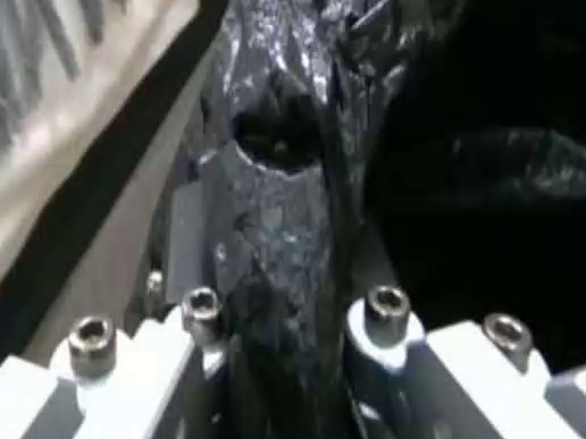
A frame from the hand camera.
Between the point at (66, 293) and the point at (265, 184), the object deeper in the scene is the point at (66, 293).
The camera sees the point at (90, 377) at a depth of nine centimetres.
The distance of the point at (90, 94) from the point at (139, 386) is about forty centimetres.
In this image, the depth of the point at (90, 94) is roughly forty-five centimetres.
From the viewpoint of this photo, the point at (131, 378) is nine centimetres away.
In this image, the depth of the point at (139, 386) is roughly nine centimetres.
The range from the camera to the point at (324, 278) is eleven centimetres.
